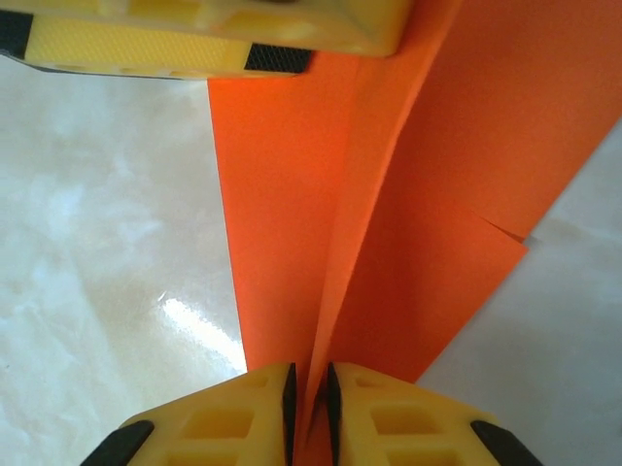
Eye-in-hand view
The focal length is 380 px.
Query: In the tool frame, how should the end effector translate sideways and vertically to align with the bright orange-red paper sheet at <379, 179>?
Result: Right: 15 millimetres, up: 46 millimetres.
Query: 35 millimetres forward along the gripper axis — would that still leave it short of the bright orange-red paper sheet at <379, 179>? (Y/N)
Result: N.
